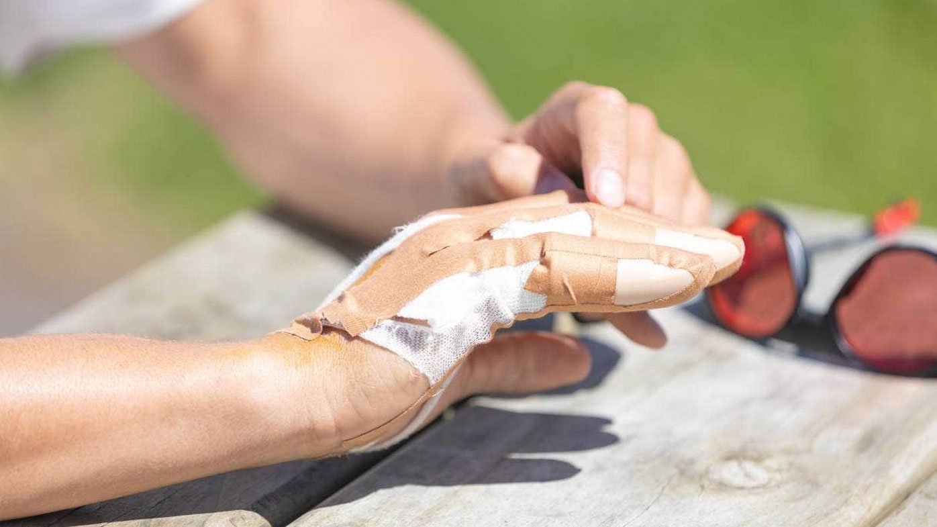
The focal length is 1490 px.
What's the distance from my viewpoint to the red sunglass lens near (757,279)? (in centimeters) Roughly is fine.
65 cm

